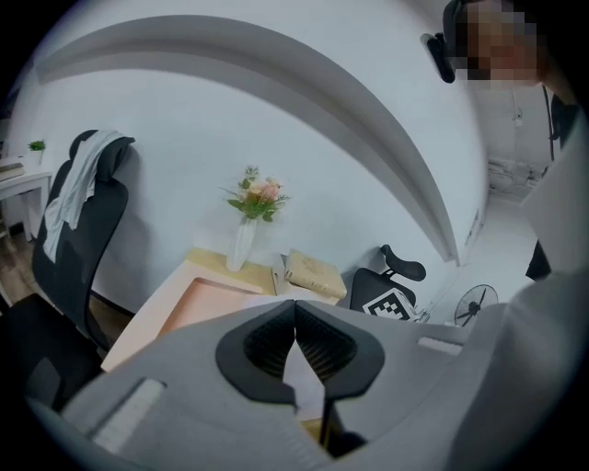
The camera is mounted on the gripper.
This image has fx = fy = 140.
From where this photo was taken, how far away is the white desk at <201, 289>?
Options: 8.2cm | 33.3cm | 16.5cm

33.3cm

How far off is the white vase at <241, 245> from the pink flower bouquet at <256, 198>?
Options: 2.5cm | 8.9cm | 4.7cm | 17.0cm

17.0cm

